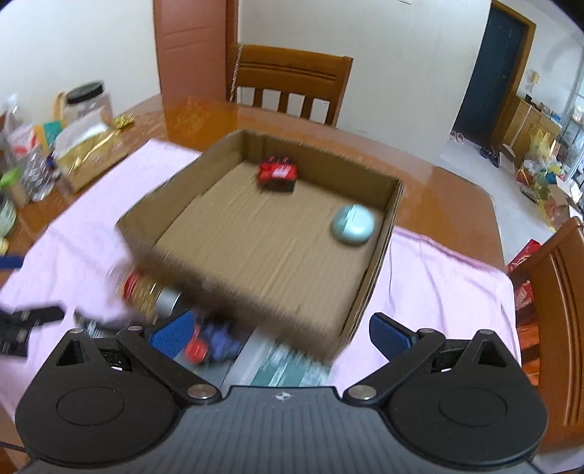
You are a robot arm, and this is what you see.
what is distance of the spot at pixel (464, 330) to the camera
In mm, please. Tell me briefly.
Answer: Roughly 270 mm.
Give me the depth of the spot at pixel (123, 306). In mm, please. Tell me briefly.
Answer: Maybe 264 mm.
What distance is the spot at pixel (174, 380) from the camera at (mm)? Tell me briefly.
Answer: About 65 mm.
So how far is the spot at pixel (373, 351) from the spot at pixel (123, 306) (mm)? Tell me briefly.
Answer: Close to 278 mm.
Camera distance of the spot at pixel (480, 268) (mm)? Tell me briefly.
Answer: Looks like 334 mm.
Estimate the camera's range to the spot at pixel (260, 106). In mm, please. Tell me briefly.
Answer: The depth is 811 mm.
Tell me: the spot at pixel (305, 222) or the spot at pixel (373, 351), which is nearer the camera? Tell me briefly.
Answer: The spot at pixel (373, 351), I think.
